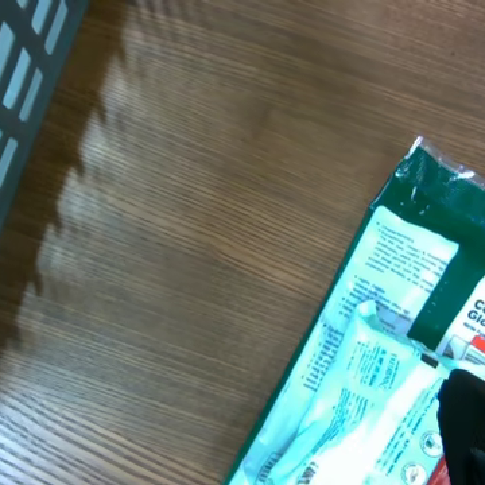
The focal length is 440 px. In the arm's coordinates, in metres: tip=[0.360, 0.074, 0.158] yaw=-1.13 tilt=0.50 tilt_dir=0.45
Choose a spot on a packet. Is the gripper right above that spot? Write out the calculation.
Packet: pixel (476, 271)
Spot straight below the gripper: (211, 311)
Error right in the image ≈ 0.153 m
Error up in the image ≈ 0.026 m
Image right, in the arm's axes = (cos(yaw), sin(yaw)) = (cos(-1.13), sin(-1.13)) = (0.427, -0.904)
Image up, in the arm's axes = (-sin(yaw), cos(yaw)) = (0.904, 0.427)
Move = error right · image right + error up · image up = 0.153 · (0.427, -0.904) + 0.026 · (0.904, 0.427) = (0.089, -0.127) m
Goal = tip + move = (0.360, 0.074) + (0.089, -0.127) = (0.449, -0.053) m
Distance to move = √(0.089² + (-0.127)²) = 0.155 m
Lined up (within 0.02 m)? 0.155 ≥ 0.02, so no
